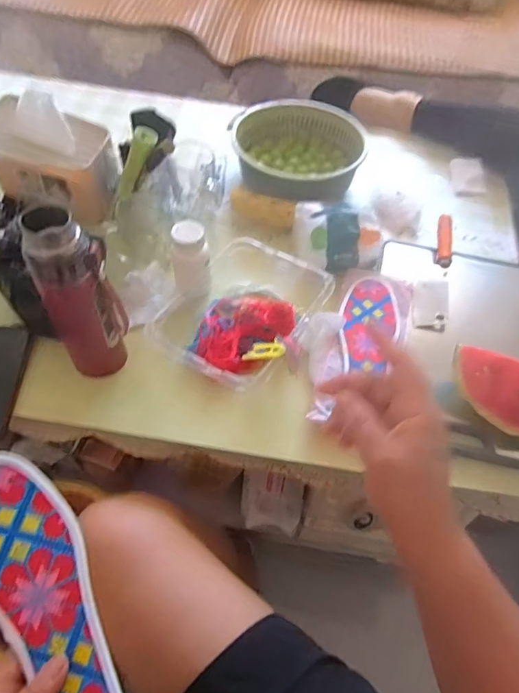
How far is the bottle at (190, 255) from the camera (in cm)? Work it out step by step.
Endpoints: (188, 219), (191, 299)
True size ≈ 11.0 cm
Apparent size = √((191 - 188)² + (299 - 219)²) = 80 px
Focal length ≈ 480 px
Depth = focal length × true size / apparent size = 480 × 11.0 / 80 = 66.0 cm
